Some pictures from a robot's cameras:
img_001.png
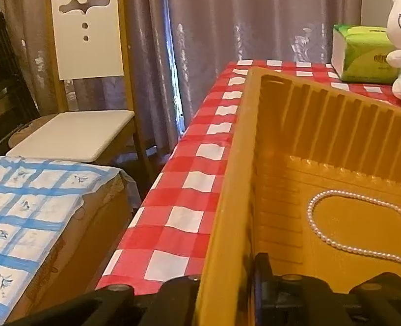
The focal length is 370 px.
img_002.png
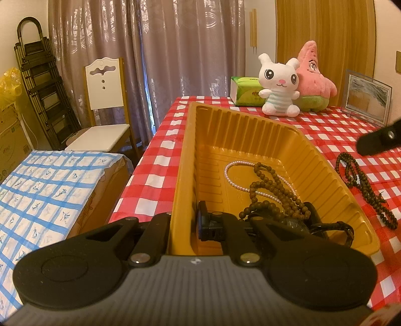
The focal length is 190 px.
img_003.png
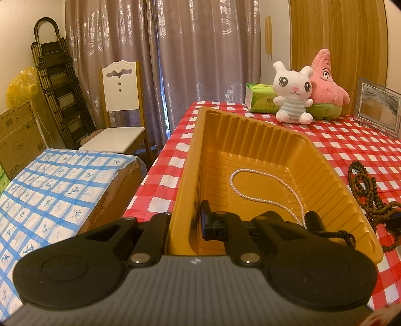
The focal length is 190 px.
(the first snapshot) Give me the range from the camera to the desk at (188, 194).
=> About 33.0 cm.
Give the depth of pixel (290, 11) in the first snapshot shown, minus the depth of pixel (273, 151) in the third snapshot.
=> 106.2 cm.
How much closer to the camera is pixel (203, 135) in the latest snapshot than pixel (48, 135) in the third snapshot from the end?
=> 111.8 cm.
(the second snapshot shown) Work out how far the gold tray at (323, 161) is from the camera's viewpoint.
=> About 22.0 cm.
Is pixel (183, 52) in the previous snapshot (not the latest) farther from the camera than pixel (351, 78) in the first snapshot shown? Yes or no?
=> Yes.
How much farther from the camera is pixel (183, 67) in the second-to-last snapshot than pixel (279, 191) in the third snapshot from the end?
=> 109.8 cm.
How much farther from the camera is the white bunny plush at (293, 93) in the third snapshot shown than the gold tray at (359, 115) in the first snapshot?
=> 15.6 cm.
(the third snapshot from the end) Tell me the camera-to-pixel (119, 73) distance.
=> About 139.9 cm.
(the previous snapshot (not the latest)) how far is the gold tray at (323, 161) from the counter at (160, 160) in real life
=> About 27.0 cm.
